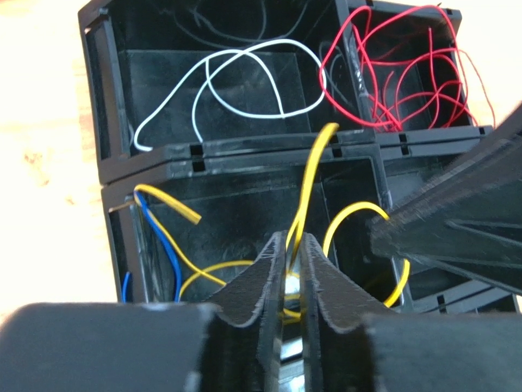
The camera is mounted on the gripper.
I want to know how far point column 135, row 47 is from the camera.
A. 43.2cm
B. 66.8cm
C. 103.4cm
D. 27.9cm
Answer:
D
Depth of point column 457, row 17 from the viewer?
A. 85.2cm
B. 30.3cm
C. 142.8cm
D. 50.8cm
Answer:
B
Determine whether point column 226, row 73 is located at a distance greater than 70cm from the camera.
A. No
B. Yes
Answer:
A
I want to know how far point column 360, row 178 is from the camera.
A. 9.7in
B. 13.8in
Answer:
A
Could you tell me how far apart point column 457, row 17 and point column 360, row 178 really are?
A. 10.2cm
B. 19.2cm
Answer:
B
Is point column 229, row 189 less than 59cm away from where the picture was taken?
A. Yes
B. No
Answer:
A
